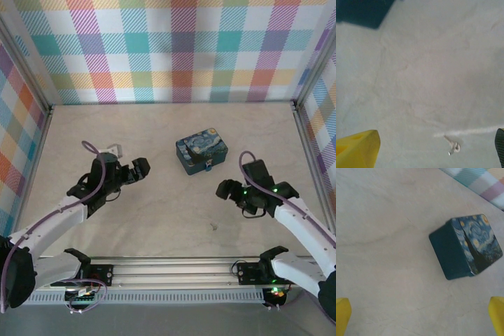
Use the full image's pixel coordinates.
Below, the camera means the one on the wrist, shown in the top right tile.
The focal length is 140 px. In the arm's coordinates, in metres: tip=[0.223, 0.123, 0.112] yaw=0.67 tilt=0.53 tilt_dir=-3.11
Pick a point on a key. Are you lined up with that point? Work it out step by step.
Key: pixel (453, 147)
Going straight down, the gripper lands at: (469, 99)
Gap right in the picture ≈ -0.024 m
Gap up in the picture ≈ -0.078 m
Picture right, in the arm's axes = (cos(yaw), sin(yaw)) = (cos(0.67), sin(0.67)) = (0.784, 0.621)
Picture up, in the arm's axes = (-sin(yaw), cos(yaw)) = (-0.621, 0.784)
Move = gap right × picture right + gap up × picture up = -0.024 × (0.784, 0.621) + (-0.078) × (-0.621, 0.784) = (0.030, -0.076) m
Target = tip + move = (0.223, 0.123) + (0.030, -0.076) = (0.253, 0.047) m
Distance to move = √(0.030² + (-0.076)²) = 0.082 m
Lined up (within 0.02 m)? 0.082 ≥ 0.02, so no
